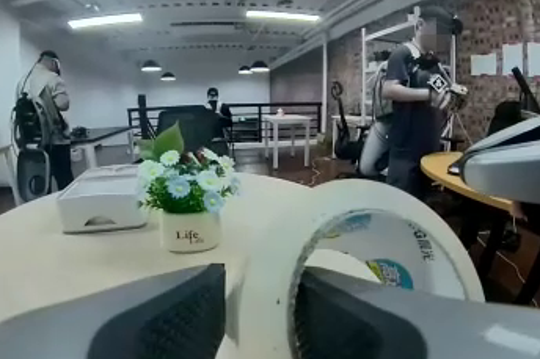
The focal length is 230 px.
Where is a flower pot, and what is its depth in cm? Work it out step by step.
Position in the image: (192, 235)
Edge pixels: (160, 232), (220, 232)
Size in pixels = 220 - 160 = 60 px
Actual size ≈ 10.9 cm
Distance from the camera = focal length · actual size / size in pixels = 230 · 10.9 / 60 = 41.8 cm
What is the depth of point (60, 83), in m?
1.54
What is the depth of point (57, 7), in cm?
315.2
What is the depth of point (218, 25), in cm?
481.1
